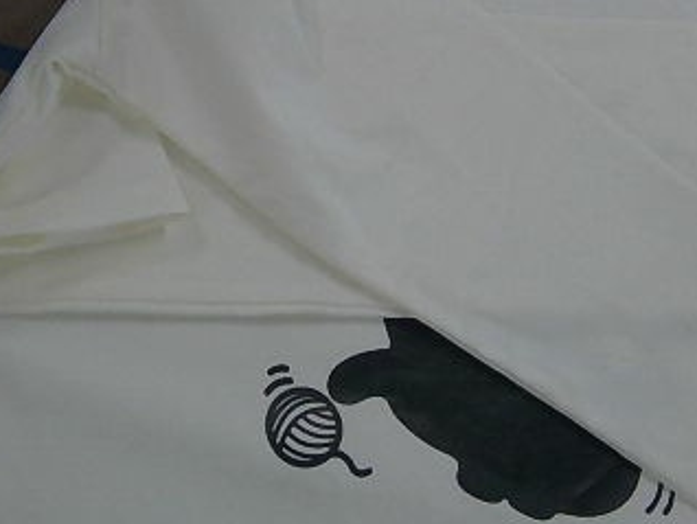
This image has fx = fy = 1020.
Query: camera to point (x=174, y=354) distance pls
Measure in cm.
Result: 38.2 centimeters
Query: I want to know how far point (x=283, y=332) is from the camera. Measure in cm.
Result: 40.0 centimeters
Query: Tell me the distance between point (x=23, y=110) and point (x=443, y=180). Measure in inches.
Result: 6.8 inches
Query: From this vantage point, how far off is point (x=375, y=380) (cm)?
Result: 41.1 centimeters
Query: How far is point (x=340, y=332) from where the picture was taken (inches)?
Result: 16.1 inches
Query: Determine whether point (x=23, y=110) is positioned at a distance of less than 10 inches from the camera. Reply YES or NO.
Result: NO
